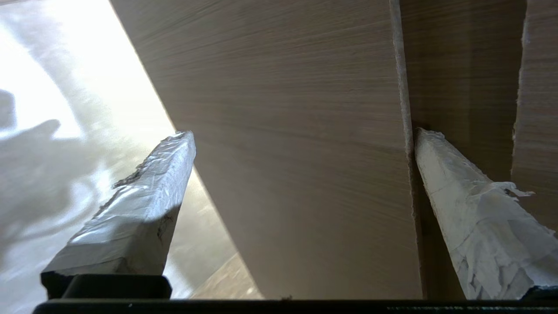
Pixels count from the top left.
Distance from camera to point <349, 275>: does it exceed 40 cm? no
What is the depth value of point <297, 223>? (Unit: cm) 20 cm
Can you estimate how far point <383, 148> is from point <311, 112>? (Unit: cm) 4 cm
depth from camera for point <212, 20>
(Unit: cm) 16 cm
